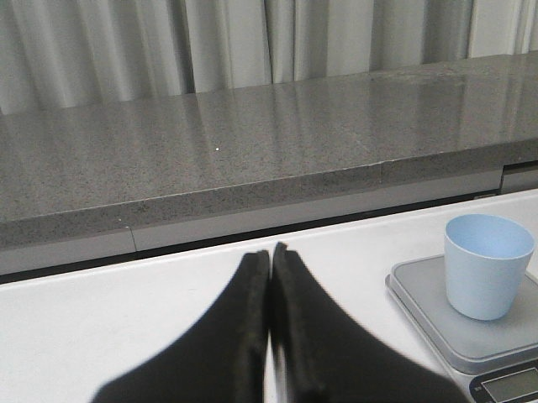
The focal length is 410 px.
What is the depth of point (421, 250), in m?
0.57
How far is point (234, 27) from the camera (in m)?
1.09
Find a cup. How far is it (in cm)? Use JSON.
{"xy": [488, 248], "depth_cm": 42.0}
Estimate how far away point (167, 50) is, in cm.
107.6
